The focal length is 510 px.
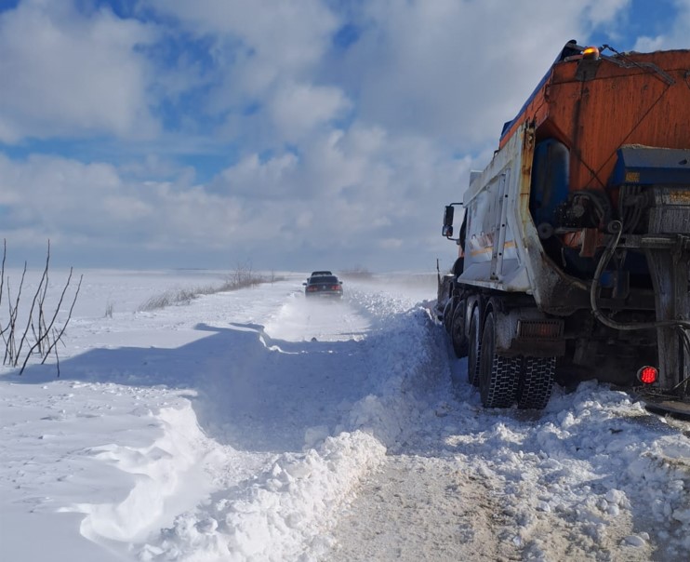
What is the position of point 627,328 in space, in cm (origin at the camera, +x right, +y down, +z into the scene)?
(247, 42, 449)

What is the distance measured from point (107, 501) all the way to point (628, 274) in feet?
15.2

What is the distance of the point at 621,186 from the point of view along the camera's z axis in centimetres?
457

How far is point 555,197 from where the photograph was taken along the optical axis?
513 centimetres

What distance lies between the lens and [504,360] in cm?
585

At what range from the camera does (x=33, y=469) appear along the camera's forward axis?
3400 mm

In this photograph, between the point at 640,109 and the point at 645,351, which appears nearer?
the point at 640,109

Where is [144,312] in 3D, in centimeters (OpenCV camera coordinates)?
(-681, 106, 1748)

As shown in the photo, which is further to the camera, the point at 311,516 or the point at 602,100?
the point at 602,100

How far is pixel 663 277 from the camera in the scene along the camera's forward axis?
4.43m

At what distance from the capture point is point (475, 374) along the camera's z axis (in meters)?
7.05

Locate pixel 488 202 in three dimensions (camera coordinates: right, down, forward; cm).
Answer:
(199, -109, 712)

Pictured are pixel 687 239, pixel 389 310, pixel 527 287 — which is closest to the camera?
pixel 687 239

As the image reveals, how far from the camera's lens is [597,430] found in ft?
15.4

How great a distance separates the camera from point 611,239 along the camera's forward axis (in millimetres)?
4445

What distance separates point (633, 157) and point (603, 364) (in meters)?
2.60

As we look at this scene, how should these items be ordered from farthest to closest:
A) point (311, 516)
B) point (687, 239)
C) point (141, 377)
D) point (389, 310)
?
point (389, 310) → point (141, 377) → point (687, 239) → point (311, 516)

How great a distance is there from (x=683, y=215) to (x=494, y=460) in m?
2.63

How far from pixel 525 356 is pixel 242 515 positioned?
12.6 feet

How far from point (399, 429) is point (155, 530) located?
117 inches

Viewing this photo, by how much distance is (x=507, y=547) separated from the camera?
3068mm

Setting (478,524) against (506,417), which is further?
(506,417)

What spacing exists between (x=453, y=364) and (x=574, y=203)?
468 cm
